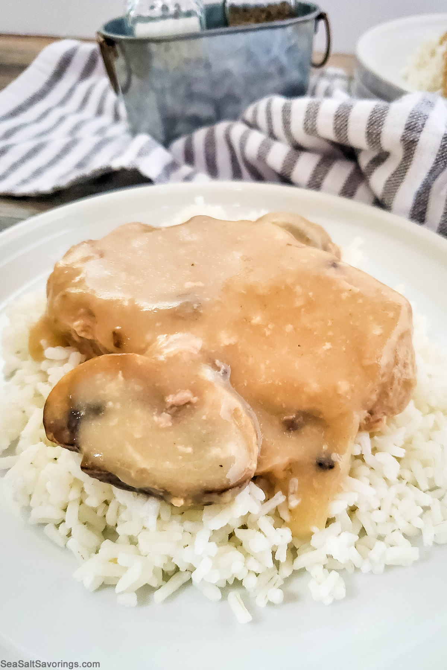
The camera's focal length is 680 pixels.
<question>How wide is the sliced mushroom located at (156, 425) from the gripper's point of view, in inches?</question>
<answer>2.3 in</answer>
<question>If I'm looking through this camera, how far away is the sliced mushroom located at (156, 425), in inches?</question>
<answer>7.3 in</answer>
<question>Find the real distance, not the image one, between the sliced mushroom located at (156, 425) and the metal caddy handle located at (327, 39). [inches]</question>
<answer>11.9 in</answer>
